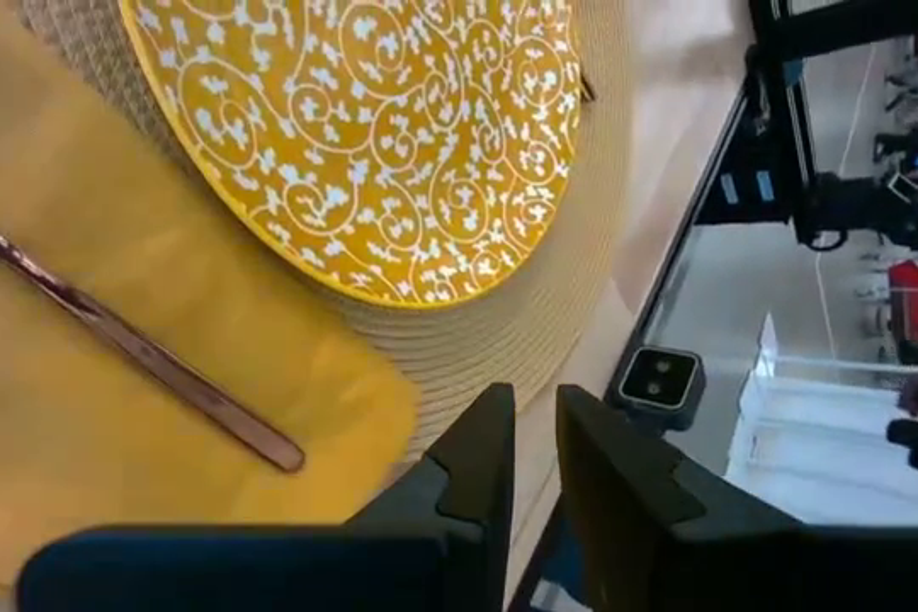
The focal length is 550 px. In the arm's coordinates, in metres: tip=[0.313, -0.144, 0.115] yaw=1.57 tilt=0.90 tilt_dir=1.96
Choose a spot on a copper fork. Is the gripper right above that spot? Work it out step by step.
Copper fork: at (184, 378)
Going straight down, the gripper lands at: (260, 360)
Gap right in the image: about -0.023 m
Gap up in the image: about -0.003 m
Image right, in the arm's axes = (cos(yaw), sin(yaw)) = (cos(1.57), sin(1.57)) = (0.001, 1.000)
Image up, in the arm's axes = (-sin(yaw), cos(yaw)) = (-1.000, 0.001)
Move = gap right * image right + gap up * image up = -0.023 * (0.001, 1.000) + (-0.003) * (-1.000, 0.001) = (0.003, -0.023) m
Goal = tip + move = (0.313, -0.144) + (0.003, -0.023) = (0.316, -0.167) m
Distance to move = sqrt(0.003^2 + (-0.023)^2) = 0.023 m
Lined up (within 0.02 m)? 0.023 >= 0.02, so no
